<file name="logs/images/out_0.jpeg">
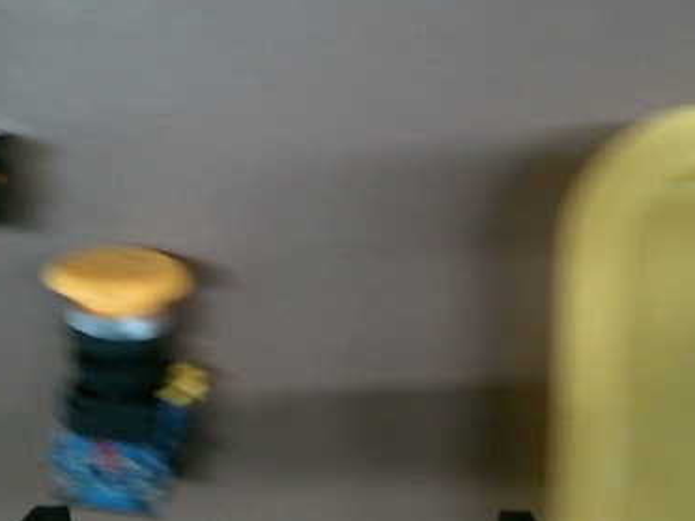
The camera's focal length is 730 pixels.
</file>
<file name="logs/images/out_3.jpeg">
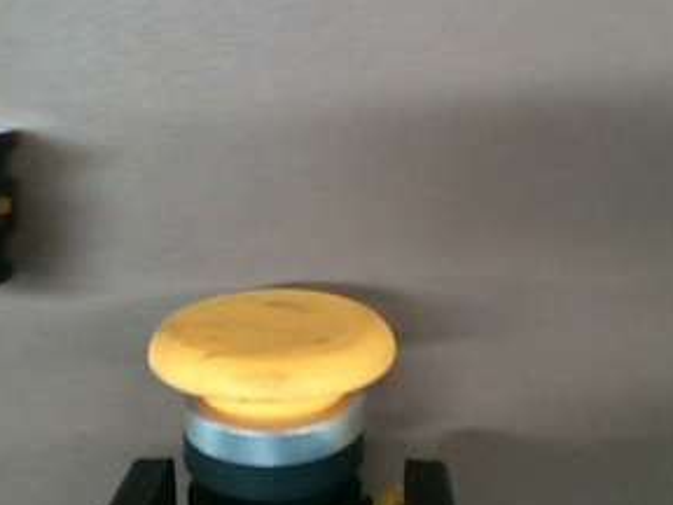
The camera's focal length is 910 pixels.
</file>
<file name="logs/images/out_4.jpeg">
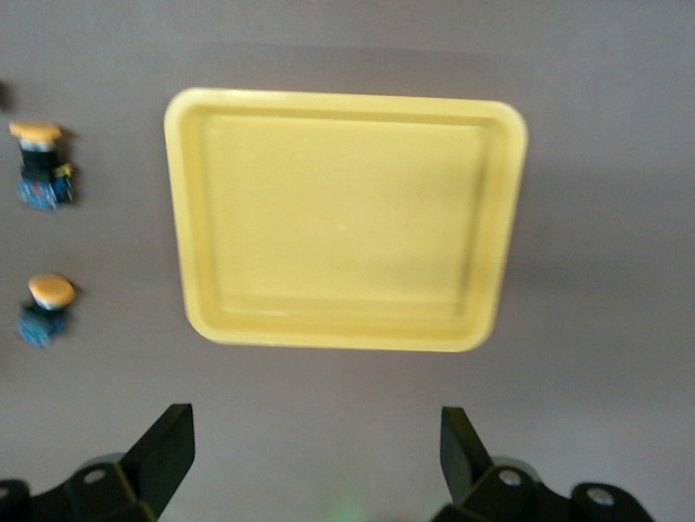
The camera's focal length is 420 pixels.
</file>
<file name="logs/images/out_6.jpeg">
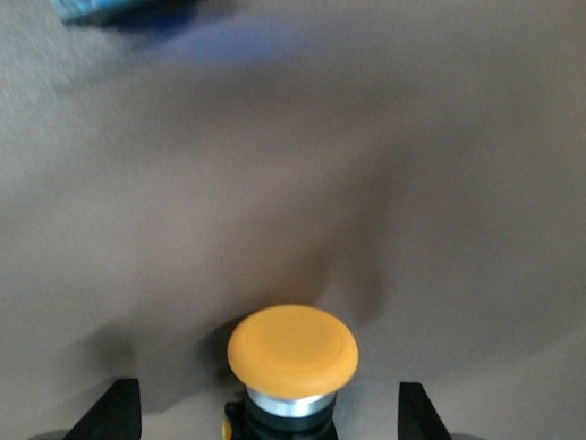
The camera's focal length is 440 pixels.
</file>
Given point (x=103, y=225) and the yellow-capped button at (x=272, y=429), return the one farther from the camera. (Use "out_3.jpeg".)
Point (x=103, y=225).
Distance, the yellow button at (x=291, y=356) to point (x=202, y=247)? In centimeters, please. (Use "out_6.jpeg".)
4.2 centimeters.
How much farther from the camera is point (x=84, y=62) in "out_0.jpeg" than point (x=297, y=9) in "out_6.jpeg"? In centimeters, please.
10.0 centimeters.
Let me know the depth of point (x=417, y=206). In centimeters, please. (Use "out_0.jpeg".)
22.1 centimeters.
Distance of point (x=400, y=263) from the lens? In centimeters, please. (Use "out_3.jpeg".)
17.0 centimeters.
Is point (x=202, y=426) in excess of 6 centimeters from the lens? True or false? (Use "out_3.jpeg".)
True.
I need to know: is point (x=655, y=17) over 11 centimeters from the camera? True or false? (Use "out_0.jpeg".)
True.
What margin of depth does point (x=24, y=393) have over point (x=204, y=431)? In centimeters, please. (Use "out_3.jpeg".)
4.0 centimeters.
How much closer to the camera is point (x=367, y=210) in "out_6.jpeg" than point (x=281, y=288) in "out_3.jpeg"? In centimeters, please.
3.4 centimeters.
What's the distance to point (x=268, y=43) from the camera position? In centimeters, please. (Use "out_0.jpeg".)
21.3 centimeters.
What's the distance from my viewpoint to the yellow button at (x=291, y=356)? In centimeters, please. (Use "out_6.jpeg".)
12.7 centimeters.
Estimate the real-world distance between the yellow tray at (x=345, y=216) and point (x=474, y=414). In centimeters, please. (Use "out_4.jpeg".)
31.0 centimeters.
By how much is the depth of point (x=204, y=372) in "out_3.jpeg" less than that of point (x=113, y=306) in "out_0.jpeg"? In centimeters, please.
6.9 centimeters.
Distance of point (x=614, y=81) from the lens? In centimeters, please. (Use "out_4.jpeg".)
38.7 centimeters.
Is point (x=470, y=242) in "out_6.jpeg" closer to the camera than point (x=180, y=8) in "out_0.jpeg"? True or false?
True.
